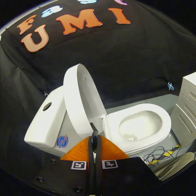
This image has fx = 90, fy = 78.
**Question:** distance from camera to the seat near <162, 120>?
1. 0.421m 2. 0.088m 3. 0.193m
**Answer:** 1

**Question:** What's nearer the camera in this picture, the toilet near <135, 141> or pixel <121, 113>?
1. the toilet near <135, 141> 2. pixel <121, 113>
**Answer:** 1

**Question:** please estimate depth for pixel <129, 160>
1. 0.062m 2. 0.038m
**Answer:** 1

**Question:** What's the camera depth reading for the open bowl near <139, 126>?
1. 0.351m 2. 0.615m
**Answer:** 2

